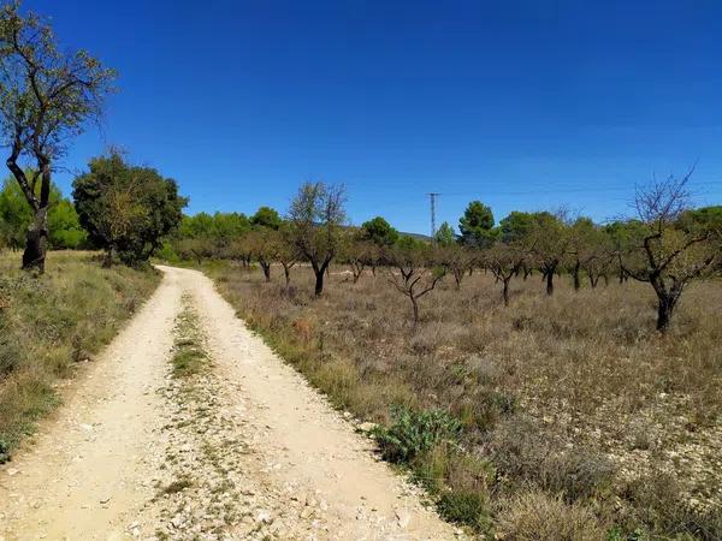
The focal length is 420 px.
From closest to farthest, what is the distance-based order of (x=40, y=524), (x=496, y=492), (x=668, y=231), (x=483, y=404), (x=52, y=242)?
(x=40, y=524) < (x=496, y=492) < (x=483, y=404) < (x=668, y=231) < (x=52, y=242)

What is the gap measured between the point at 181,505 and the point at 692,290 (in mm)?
37587

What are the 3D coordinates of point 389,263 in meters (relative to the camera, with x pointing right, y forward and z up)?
(3.71, 55.53, 0.87)

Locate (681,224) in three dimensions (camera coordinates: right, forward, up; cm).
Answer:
(1395, 1842, 202)

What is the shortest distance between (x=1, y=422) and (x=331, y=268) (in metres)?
57.6

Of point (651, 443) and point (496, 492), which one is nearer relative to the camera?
point (496, 492)

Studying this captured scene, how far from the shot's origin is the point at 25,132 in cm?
1730

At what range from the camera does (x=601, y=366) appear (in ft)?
39.7

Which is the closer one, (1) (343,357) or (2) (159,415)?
(2) (159,415)

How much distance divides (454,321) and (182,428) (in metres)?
13.9

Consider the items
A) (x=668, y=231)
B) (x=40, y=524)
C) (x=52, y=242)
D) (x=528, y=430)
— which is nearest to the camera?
(x=40, y=524)

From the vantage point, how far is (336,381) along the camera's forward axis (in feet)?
30.5

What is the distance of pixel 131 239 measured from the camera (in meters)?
37.3

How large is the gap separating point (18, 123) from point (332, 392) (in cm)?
1771

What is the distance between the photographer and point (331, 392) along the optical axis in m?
8.98

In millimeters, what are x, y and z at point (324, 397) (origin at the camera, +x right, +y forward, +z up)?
(-775, 8945, -2682)

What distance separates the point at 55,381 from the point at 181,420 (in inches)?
146

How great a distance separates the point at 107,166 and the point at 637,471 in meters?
42.4

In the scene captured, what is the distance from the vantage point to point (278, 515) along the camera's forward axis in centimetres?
487

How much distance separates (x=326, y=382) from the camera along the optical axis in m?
9.37

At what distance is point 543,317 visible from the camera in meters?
19.6

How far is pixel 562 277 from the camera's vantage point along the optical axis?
51.8m

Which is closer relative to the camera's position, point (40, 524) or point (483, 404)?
point (40, 524)
